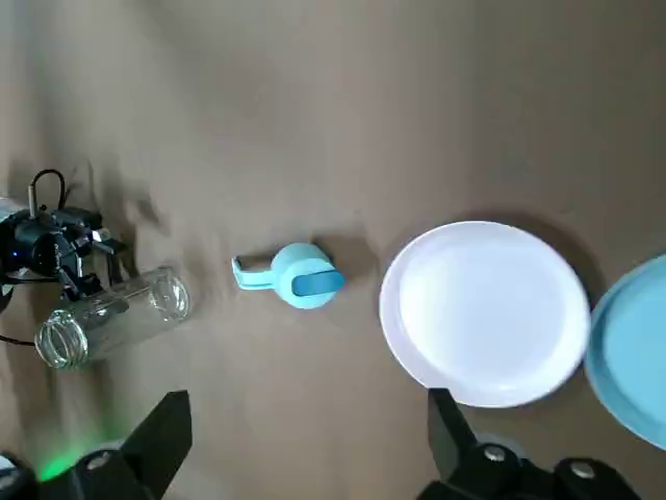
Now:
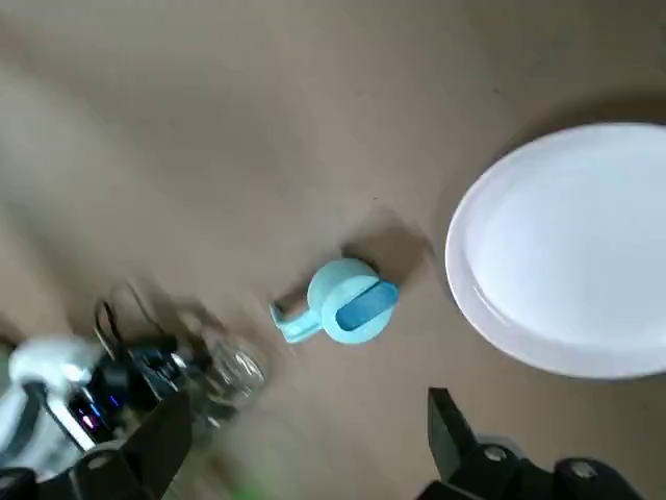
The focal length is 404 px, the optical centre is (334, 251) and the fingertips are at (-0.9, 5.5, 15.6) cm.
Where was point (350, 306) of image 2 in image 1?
[305, 277]
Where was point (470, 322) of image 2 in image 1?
[383, 331]
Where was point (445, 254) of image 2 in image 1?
[386, 275]
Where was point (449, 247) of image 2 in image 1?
[390, 271]
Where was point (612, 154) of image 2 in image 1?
[516, 251]
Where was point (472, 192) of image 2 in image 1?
[421, 238]
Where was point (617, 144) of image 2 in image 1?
[520, 246]
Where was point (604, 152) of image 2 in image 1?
[512, 247]
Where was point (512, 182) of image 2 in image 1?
[448, 243]
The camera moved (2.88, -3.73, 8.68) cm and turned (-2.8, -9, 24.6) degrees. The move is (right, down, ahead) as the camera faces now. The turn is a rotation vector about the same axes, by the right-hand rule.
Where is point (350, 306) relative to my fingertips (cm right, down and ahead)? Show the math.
Match in image 1: (305, 277)
Lens distortion: small
Corrected for the turn = (305, 277) rotated by (2.8, 9, -24.6) degrees = (376, 254)
Shift in y = 254 - 306 = -52 px
Pixels from centre = 254 - 251 = 3 px
Depth = (focal length · move down - pixels from centre · move ahead) / shift = (404 · (-3.73) - 3 · 8.68) / (-52) = (-1506.92 - 26.04) / (-52) = -1532.96 / (-52) = 29.5 cm
Right of the camera = (x - centre x) · depth / focal length = (350 - 334) · 29.5 / 404 = 1.2 cm
Down from the camera = (y - centre y) · depth / focal length = (306 - 251) · 29.5 / 404 = 4.0 cm
Offset = (right, down, depth) - fingertips = (1.2, 4.0, 29.5) - (-0.9, 5.5, 15.6) = (2.1, -1.5, 13.9) cm
Is that point where the fingertips would close? no
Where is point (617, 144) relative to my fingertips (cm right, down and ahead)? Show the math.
Match in image 1: (520, 246)
Lens distortion: small
Corrected for the turn = (520, 246) rotated by (2.8, 9, -24.6) degrees = (577, 127)
Shift in x = 577 - 617 = -40 px
Pixels from centre = 577 - 334 = 243 px
Depth = (focal length · move right - pixels from centre · move ahead) / shift = (404 · 2.88 - 243 · 8.68) / (-40) = (1163.52 - 2109.24) / (-40) = -945.72 / (-40) = 23.6 cm
Right of the camera ≈ 16.8 cm
Down from the camera ≈ -6.3 cm
Offset = (right, down, depth) - fingertips = (16.8, -6.3, 23.6) - (-0.9, 5.5, 15.6) = (17.7, -11.8, 8.0) cm
Is that point where the fingertips would close? no
